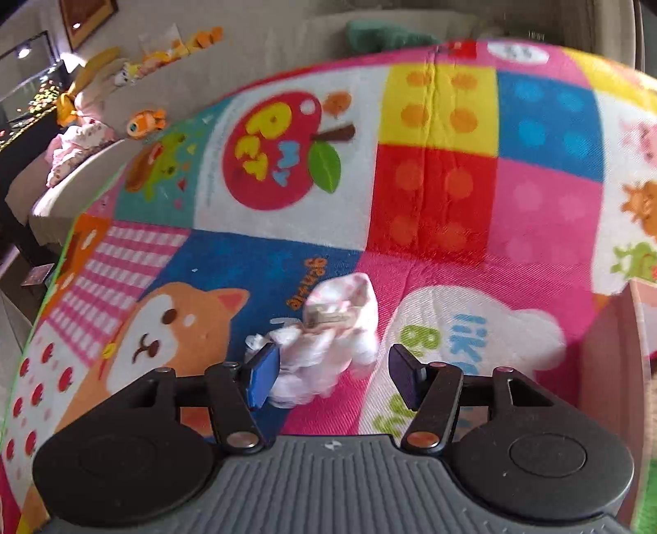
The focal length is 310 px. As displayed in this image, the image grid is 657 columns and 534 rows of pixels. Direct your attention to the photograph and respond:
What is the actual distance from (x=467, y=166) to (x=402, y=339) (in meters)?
0.142

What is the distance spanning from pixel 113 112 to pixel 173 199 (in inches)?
58.20

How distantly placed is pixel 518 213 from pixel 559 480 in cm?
21.4

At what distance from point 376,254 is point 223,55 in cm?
103.4

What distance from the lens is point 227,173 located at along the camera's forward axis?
294 mm

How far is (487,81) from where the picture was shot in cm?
19.8

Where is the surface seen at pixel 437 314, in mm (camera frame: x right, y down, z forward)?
(70, 24, 197)

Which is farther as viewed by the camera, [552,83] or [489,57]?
[489,57]

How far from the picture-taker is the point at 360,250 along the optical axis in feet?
0.822

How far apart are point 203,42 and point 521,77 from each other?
1.254 meters

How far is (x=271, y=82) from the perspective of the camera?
303 millimetres

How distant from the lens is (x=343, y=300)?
6.03 inches

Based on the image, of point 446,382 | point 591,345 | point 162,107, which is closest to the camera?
point 446,382

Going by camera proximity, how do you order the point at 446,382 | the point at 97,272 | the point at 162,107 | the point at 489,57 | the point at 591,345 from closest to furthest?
1. the point at 446,382
2. the point at 591,345
3. the point at 489,57
4. the point at 97,272
5. the point at 162,107

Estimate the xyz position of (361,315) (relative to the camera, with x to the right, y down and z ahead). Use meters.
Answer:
(0.013, 0.017, 0.142)

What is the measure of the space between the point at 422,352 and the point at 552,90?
247 millimetres

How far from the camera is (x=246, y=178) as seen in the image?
28.6cm

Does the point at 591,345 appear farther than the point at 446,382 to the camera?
Yes

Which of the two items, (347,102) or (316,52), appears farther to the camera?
(316,52)

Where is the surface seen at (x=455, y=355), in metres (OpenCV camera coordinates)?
(0.075, 0.048, 0.175)

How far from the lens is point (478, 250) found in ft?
0.726

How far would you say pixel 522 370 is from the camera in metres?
0.158

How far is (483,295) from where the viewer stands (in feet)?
0.656
